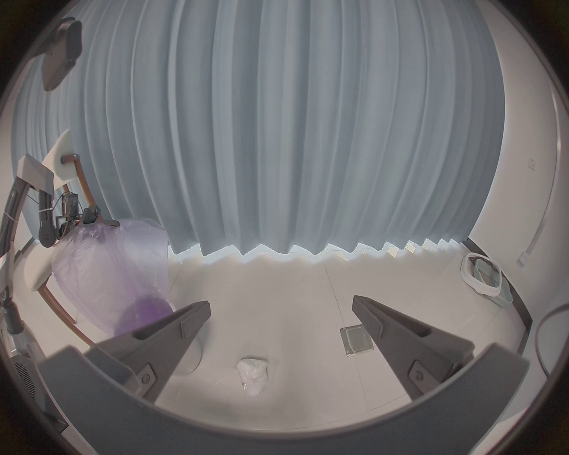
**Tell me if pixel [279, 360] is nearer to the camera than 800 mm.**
Yes.

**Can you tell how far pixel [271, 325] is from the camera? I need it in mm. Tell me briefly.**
In camera coordinates, pixel [271, 325] has a depth of 525 mm.

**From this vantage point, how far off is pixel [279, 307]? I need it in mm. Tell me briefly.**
The distance from the camera to pixel [279, 307] is 587 mm.

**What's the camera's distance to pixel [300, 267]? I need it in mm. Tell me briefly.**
Pixel [300, 267] sits 767 mm from the camera.

